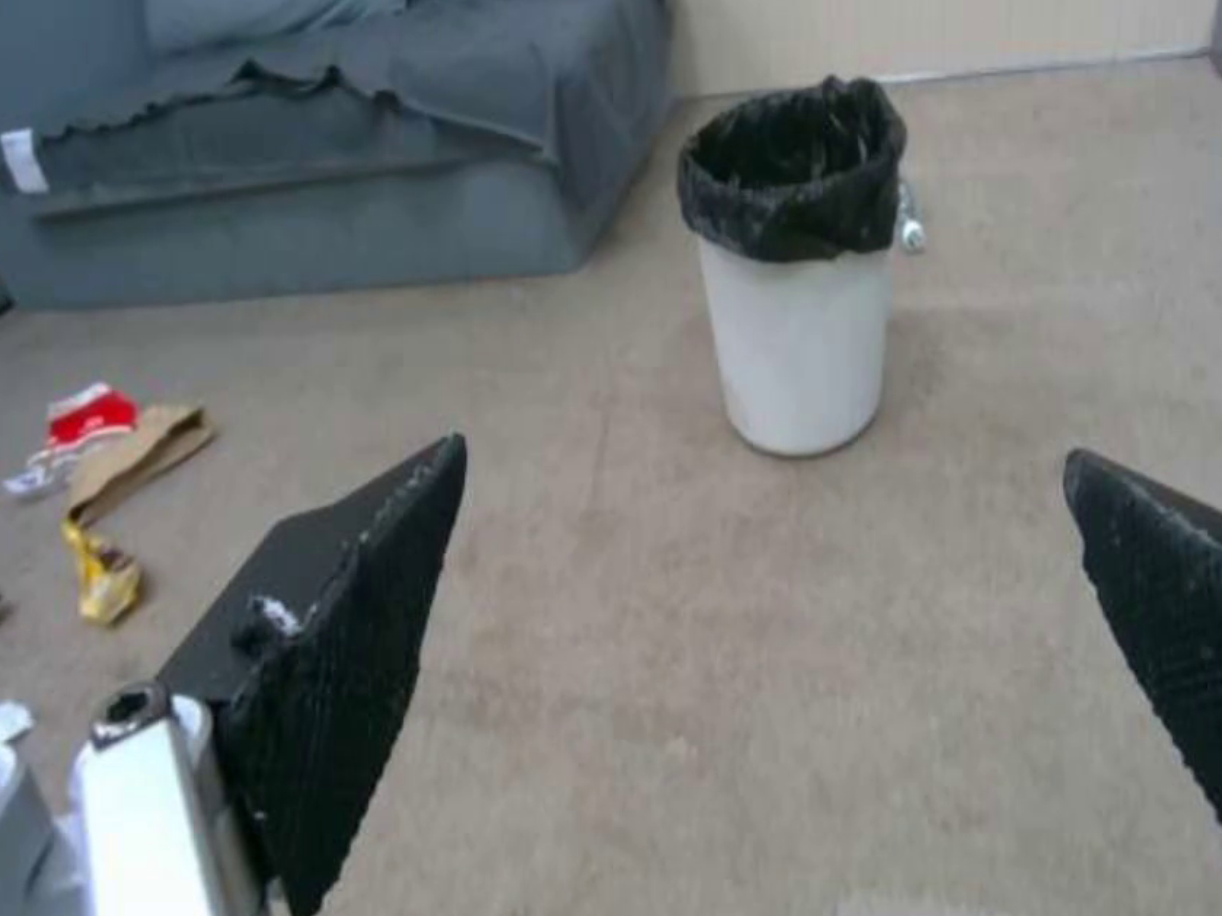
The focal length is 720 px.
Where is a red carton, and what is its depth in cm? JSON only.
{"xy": [89, 414], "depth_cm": 116.3}
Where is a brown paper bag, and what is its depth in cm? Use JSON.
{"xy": [137, 455], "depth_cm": 104.0}
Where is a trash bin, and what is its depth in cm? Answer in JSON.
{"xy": [793, 326], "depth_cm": 75.7}
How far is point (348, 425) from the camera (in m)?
1.06
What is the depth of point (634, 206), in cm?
141.9
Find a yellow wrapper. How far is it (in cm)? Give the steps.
Pixel: (104, 575)
Edges: (78, 572), (133, 560)
Apparent size = sqrt((133 - 78)^2 + (572 - 560)^2) = 56 px
True size ≈ 6.7 cm
Depth = focal length * true size / apparent size = 720 * 6.7 / 56 = 86.1 cm
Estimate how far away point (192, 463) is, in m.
1.07
